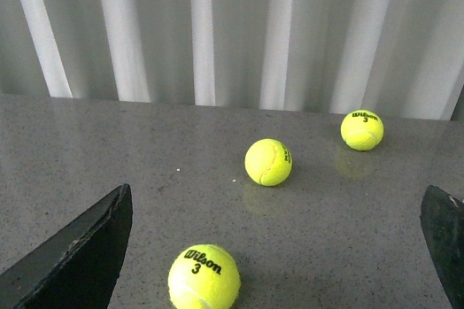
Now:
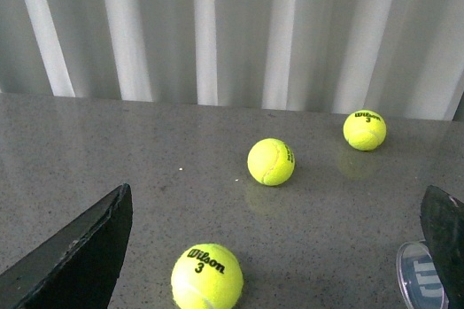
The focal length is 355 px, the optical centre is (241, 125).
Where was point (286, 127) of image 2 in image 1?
[284, 128]
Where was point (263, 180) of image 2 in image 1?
[260, 180]
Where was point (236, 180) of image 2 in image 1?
[234, 180]
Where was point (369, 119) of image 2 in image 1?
[367, 119]
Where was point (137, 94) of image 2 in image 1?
[135, 94]
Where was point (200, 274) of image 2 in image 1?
[197, 274]
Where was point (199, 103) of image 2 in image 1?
[197, 103]
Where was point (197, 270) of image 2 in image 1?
[193, 271]
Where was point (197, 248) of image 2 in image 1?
[194, 249]
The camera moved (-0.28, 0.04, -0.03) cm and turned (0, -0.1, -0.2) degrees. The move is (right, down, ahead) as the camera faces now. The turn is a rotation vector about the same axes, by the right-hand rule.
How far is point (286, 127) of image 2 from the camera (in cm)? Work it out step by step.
Same point in image 1: (284, 128)
Lens distortion: small
Corrected for the turn = (284, 128) rotated by (0, 0.1, 0.2) degrees = (285, 128)
Shift in x = 285 - 286 = -1 px, too small to triangulate
Depth: about 66.0 cm
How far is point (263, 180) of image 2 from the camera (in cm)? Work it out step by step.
Same point in image 1: (260, 180)
Lens distortion: small
Corrected for the turn = (260, 180) rotated by (0, 0.1, 0.2) degrees = (260, 180)
Shift in x = 260 - 263 = -3 px, too small to triangulate
Depth: about 49.4 cm
